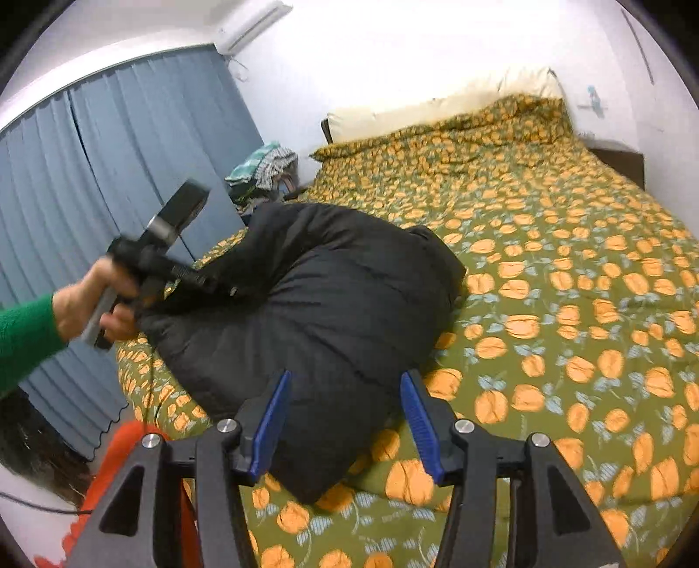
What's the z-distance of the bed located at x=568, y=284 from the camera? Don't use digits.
thirty centimetres

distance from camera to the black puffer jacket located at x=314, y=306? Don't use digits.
twenty-six centimetres

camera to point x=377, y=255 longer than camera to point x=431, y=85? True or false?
false

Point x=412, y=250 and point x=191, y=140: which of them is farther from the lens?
point x=191, y=140

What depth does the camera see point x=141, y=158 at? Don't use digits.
one hundred thirty-one centimetres

